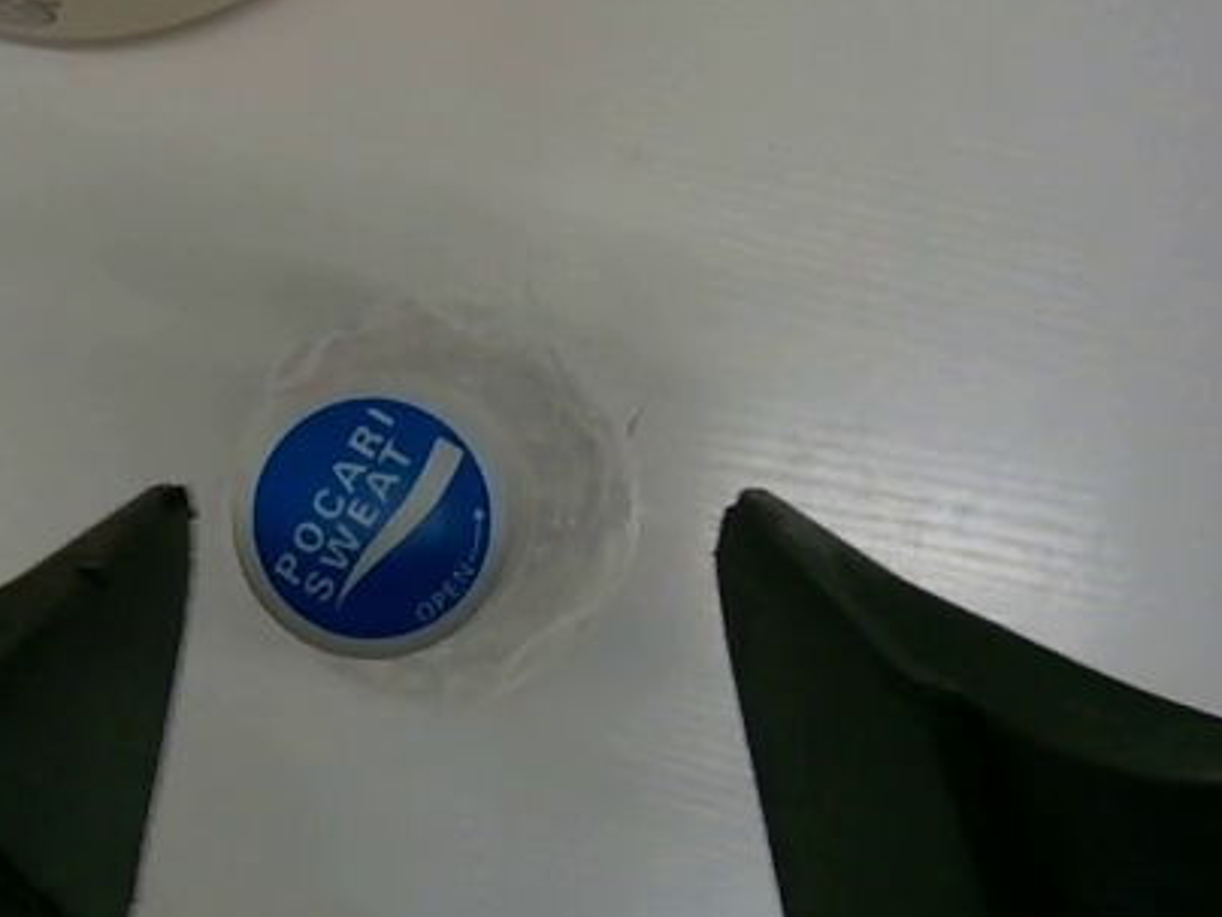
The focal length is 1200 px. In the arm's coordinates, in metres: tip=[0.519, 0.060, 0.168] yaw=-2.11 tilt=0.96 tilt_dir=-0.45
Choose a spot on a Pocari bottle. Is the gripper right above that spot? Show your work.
Pocari bottle: at (370, 525)
Spot straight below the gripper: (453, 517)
Offset right in the image ≈ -0.004 m
Offset up in the image ≈ 0.000 m
Image right, in the arm's axes = (cos(yaw), sin(yaw)) = (cos(-2.11), sin(-2.11)) = (-0.513, -0.858)
Image up, in the arm's axes = (-sin(yaw), cos(yaw)) = (0.858, -0.513)
Move = offset right × image right + offset up × image up = -0.004 × (-0.513, -0.858) + 0.000 × (0.858, -0.513) = (0.002, 0.003) m
Target = tip + move = (0.519, 0.060) + (0.002, 0.003) = (0.521, 0.063) m
Distance to move = √(0.002² + 0.003²) = 0.004 m
Lined up (within 0.02 m)? 0.004 < 0.02, so yes
